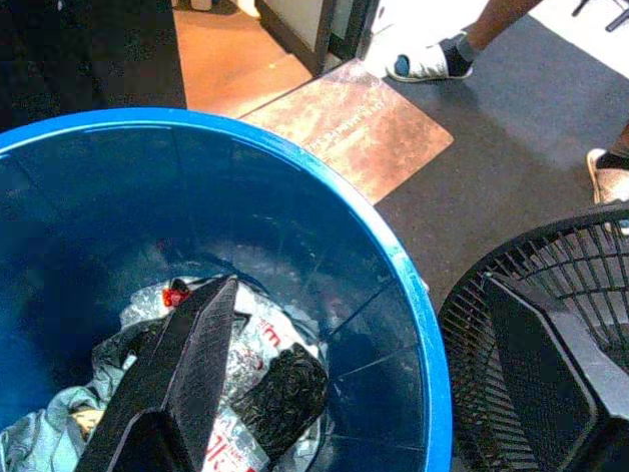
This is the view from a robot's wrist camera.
Along the viewing direction, how far away is the point at (34,444) (cm)? Just the number.
=> 30.6
does the point at (349,214) exceed 44 cm in distance from the camera
(yes/no)
=> no
What's the range from the camera to the point at (182,119) (cm)? Just the number.
=> 24.3
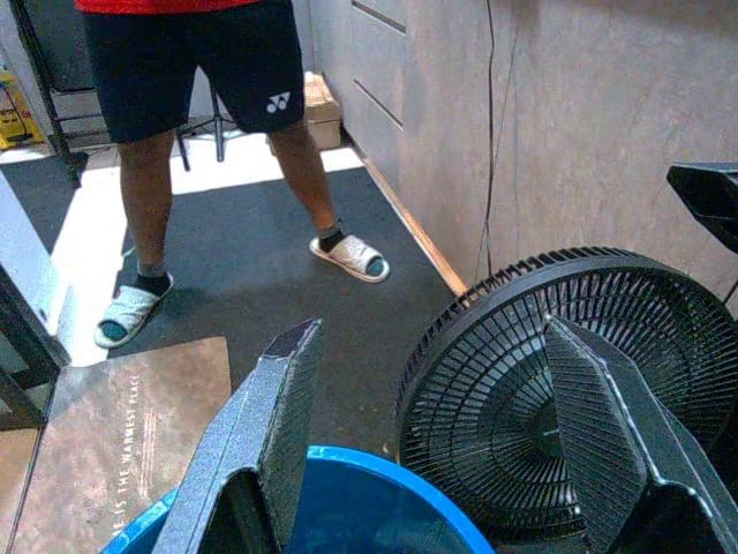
Along the viewing direction, how far away is the point at (556,46) (cm)? Just the number.
=> 72.0
does the point at (445,184) exceed 300 cm in distance from the camera
(yes/no)
=> no
What's the range from the camera to the point at (44,342) (cm)? Just the number.
=> 101.2
